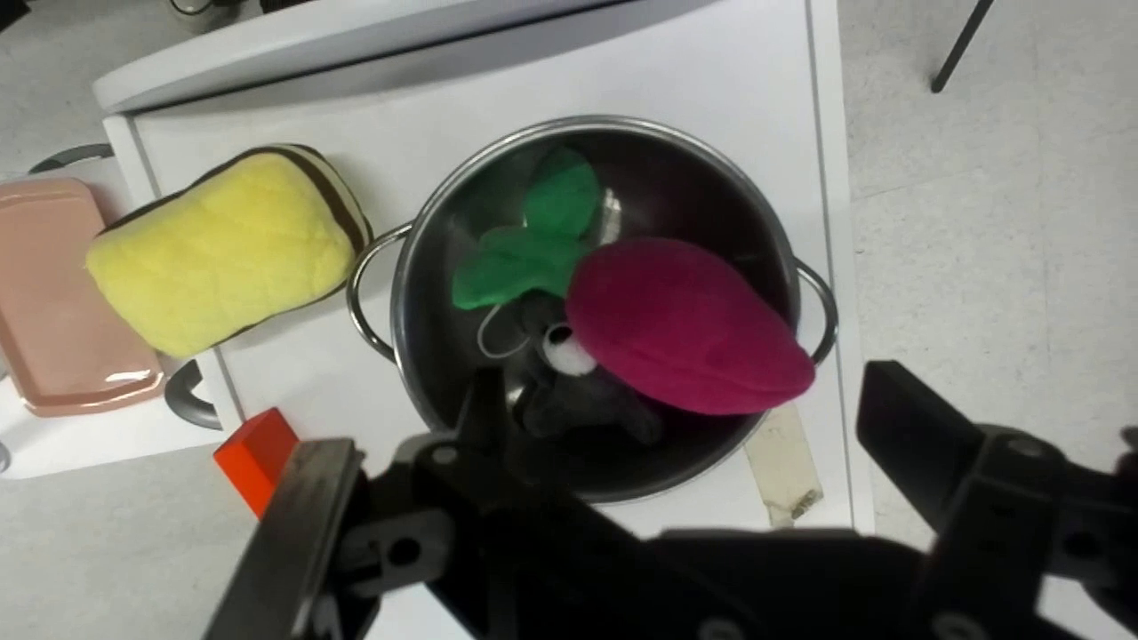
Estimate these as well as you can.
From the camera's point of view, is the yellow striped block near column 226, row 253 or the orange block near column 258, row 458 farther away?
orange block
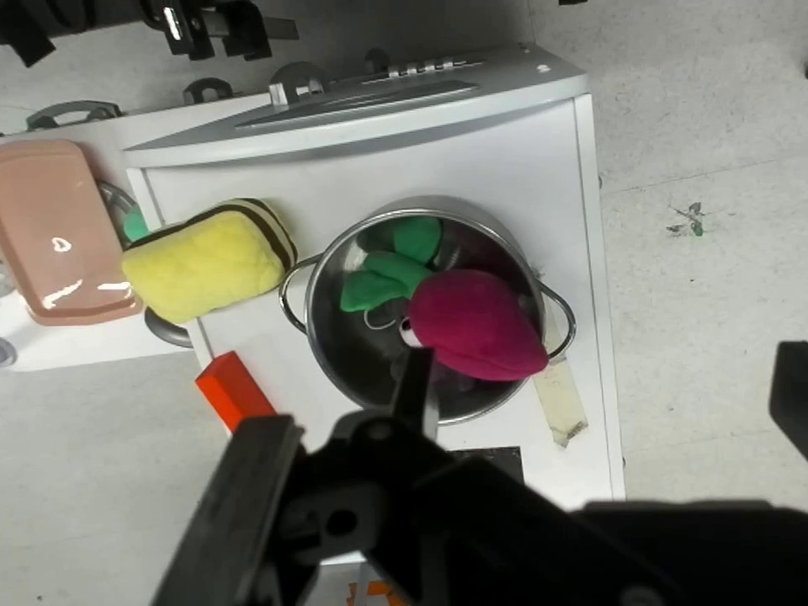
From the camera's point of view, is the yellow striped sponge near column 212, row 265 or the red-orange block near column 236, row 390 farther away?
red-orange block
